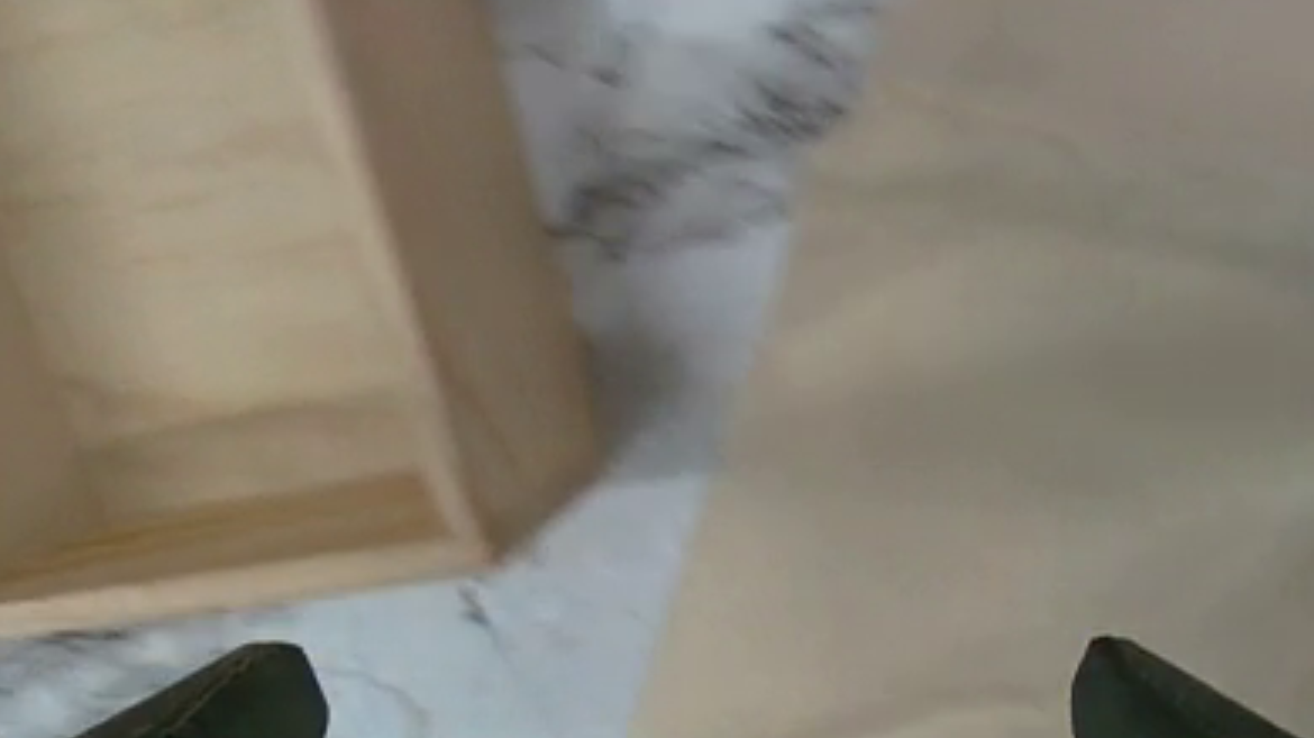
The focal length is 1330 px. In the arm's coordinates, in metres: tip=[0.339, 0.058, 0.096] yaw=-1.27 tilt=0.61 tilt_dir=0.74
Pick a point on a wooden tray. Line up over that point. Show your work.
Wooden tray: at (109, 281)
Spot straight below the gripper: (854, 467)
Offset right in the picture ~ -0.143 m
Offset up in the picture ~ 0.030 m
Picture right, in the arm's axes = (cos(yaw), sin(yaw)) = (cos(-1.27), sin(-1.27)) = (0.296, -0.955)
Picture up, in the arm's axes = (-sin(yaw), cos(yaw)) = (0.955, 0.296)
Move = offset right * picture right + offset up * picture up = -0.143 * (0.296, -0.955) + 0.030 * (0.955, 0.296) = (-0.014, 0.145) m
Goal = tip + move = (0.339, 0.058) + (-0.014, 0.145) = (0.325, 0.203) m
Length of the move = sqrt((-0.014)**2 + 0.145**2) = 0.146 m
Already lined up (within 0.02 m)? 0.146 >= 0.02, so no
